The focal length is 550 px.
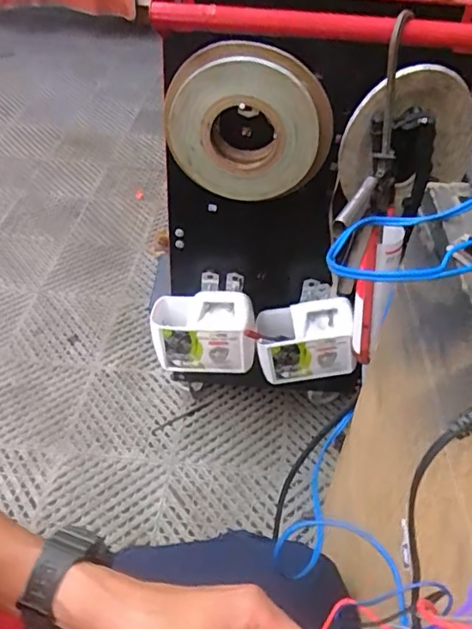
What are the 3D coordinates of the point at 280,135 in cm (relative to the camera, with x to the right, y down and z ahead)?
(4.9, -19.9, 60.2)

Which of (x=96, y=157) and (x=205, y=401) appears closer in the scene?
(x=205, y=401)

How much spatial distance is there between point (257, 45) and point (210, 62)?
0.166ft

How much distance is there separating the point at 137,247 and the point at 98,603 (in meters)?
1.12

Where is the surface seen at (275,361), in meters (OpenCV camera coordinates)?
(0.060, 0.070, 0.831)

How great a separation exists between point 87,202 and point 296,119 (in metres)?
1.08

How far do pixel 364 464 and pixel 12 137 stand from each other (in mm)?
1647

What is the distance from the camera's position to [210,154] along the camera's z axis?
0.63 m

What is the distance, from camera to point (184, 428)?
104.3 centimetres

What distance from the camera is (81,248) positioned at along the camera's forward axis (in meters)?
1.41

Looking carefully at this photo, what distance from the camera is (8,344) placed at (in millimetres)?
1180

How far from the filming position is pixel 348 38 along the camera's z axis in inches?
20.12

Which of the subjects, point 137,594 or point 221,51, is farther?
point 221,51

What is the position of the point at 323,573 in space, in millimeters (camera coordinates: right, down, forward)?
(90, 266, 581)

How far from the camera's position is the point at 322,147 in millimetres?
613

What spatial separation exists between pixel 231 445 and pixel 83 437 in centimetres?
27.0

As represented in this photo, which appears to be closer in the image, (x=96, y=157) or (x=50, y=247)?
(x=50, y=247)

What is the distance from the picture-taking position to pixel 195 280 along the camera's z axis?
83.1 centimetres

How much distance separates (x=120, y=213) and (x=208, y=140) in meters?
0.95

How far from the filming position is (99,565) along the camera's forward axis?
1.292 feet

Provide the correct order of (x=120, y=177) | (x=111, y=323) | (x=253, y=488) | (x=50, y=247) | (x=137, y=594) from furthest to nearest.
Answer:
1. (x=120, y=177)
2. (x=50, y=247)
3. (x=111, y=323)
4. (x=253, y=488)
5. (x=137, y=594)

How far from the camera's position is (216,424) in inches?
41.48

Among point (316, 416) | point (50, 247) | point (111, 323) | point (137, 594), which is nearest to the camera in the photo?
point (137, 594)
